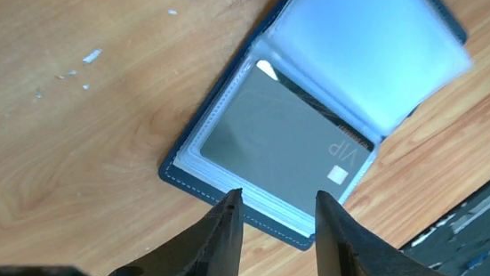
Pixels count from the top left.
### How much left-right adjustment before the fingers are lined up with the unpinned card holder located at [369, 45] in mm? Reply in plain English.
Close to 44 mm right.

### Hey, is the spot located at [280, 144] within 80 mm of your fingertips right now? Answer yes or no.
Yes.

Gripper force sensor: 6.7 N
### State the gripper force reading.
6.7 N

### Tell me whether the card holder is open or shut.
The card holder is open.

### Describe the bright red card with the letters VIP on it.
The card with VIP on it is dark grey, not bright red.

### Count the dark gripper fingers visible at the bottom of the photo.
Two fingers.

